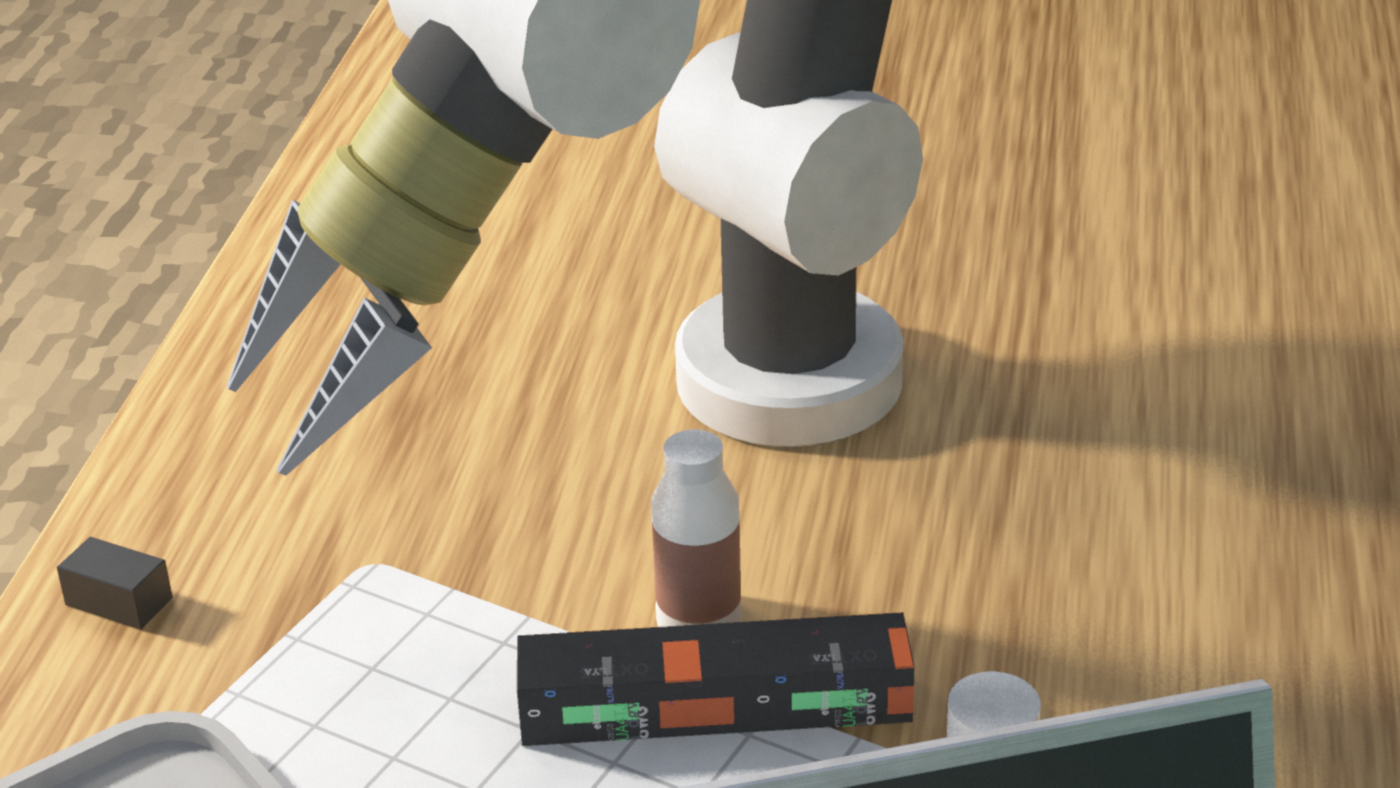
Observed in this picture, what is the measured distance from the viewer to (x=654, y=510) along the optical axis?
1.218m

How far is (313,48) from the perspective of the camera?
3610 mm

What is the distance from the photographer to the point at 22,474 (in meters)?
2.742

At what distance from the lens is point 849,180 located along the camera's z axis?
1.310 metres

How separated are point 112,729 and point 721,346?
0.430m

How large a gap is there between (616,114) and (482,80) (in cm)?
6.5

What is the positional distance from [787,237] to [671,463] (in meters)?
0.168

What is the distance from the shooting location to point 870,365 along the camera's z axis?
1397 millimetres

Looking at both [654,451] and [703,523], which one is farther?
[654,451]

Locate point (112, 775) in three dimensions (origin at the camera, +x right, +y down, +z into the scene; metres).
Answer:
(-0.289, 0.188, 1.175)

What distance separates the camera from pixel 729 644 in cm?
119.0

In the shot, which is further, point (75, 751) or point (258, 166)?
point (258, 166)

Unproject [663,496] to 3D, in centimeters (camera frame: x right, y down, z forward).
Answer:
(-1.9, 5.2, 121.2)

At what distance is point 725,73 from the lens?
4.377 ft

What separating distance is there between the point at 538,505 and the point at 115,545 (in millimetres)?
234

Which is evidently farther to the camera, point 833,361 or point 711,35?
point 711,35

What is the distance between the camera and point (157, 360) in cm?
148.5
